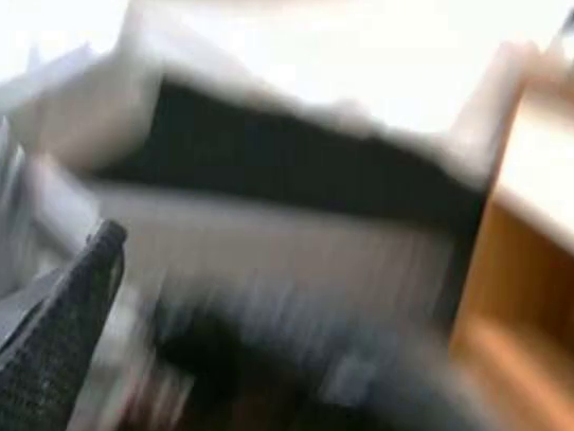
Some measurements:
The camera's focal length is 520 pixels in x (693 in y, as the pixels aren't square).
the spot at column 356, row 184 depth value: 88 centimeters.
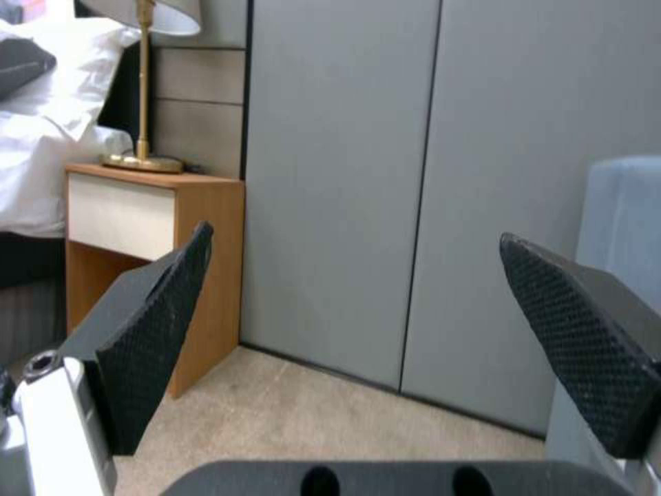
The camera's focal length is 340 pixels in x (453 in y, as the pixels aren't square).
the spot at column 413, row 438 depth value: 86 centimeters.
